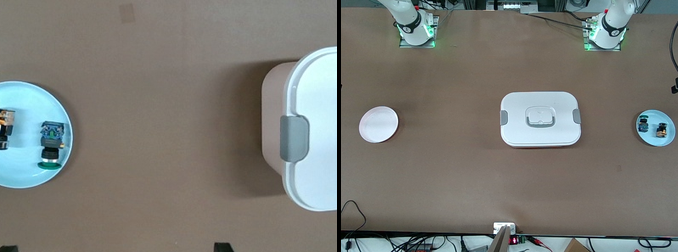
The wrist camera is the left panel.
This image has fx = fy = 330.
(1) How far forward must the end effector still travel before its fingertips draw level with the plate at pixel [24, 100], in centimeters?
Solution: 39.9 cm.
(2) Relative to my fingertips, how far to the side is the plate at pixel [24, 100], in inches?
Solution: 7.3 in left.
